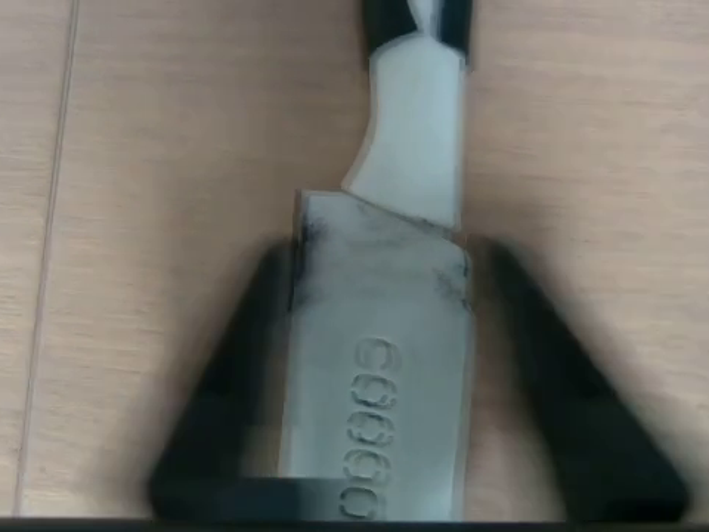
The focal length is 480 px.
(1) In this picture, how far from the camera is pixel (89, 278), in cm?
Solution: 12.5 cm
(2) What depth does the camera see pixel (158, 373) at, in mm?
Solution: 123 mm
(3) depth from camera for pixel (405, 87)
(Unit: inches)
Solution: 4.8 in
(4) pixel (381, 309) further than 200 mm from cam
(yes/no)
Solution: no
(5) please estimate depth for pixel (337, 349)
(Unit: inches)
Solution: 4.4 in
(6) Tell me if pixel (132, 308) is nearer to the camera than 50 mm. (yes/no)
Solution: no
